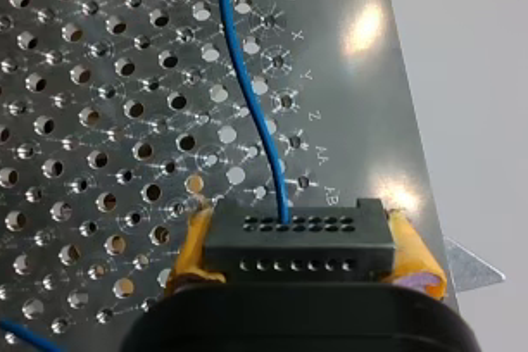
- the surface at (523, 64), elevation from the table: 0.000 m.
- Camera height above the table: 0.259 m.
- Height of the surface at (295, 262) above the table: 0.150 m.
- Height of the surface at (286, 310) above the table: 0.181 m.
